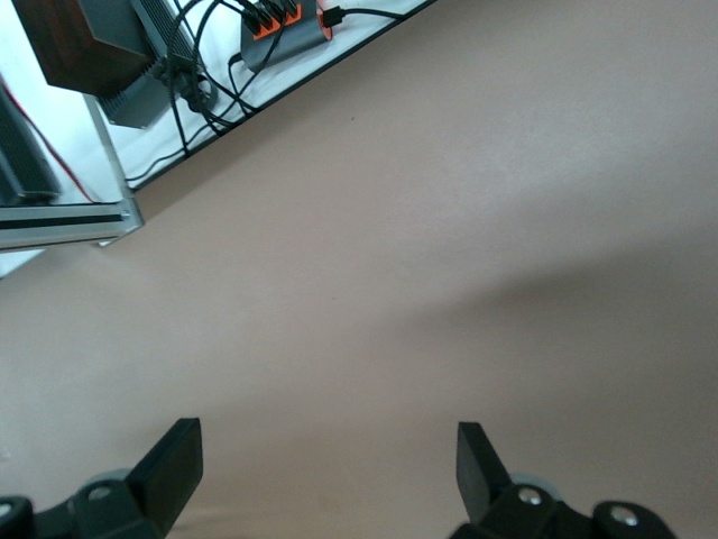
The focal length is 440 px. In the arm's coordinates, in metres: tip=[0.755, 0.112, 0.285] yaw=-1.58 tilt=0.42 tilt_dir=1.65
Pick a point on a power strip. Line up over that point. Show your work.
Power strip: pixel (275, 28)
Going straight down, the gripper lands at: (467, 289)
Offset right in the image ≈ -0.199 m
Offset up in the image ≈ 0.267 m
Image right, in the arm's axes = (cos(yaw), sin(yaw)) = (cos(-1.58), sin(-1.58)) = (-0.009, -1.000)
Image up, in the arm's axes = (-sin(yaw), cos(yaw)) = (1.000, -0.009)
Move = offset right × image right + offset up × image up = -0.199 × (-0.009, -1.000) + 0.267 × (1.000, -0.009) = (0.269, 0.197) m
New position = tip + move = (0.755, 0.112) + (0.269, 0.197) = (1.024, 0.309) m
Distance to move = √(0.269² + 0.197²) = 0.333 m
Already lined up (within 0.02 m)? 0.333 ≥ 0.02, so no
